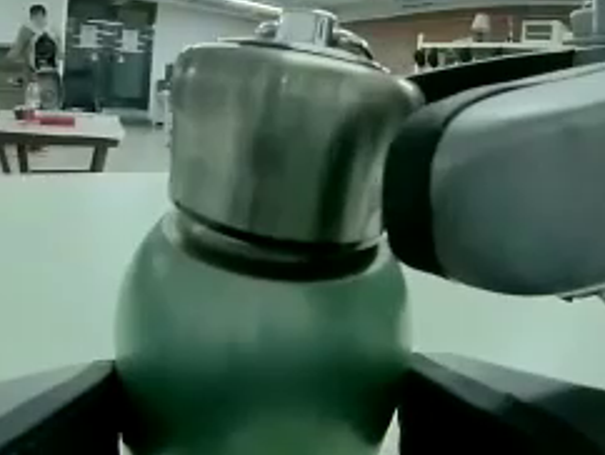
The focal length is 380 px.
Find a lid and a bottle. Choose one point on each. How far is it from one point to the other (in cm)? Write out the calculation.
Lid: pixel (288, 123), depth ~ 7.0 cm
Bottle: pixel (261, 331), depth ~ 7.6 cm
Gap across the image ~ 4.3 cm
Depth gap = 7.6 - 7.0 = 0.6 cm
Total distance = sqrt(gap across the image**2 + depth gap**2) = sqrt(4.3**2 + 0.6**2) = 4.3 cm
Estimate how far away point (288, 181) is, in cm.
7.3
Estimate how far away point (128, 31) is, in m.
4.741
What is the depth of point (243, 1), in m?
4.984
